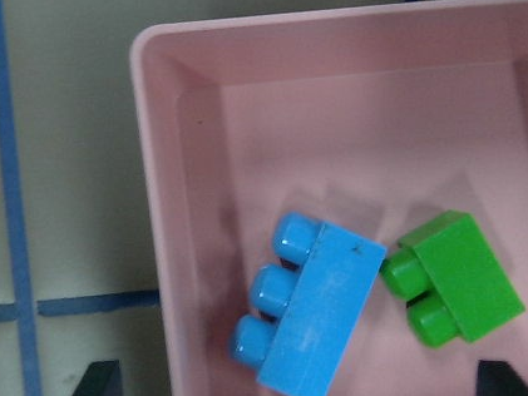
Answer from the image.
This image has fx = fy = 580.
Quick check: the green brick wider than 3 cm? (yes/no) yes
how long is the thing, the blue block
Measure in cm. 9.1 cm
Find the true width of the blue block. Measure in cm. 5.8 cm
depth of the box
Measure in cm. 35.6 cm
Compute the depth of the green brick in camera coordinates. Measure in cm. 31.3 cm
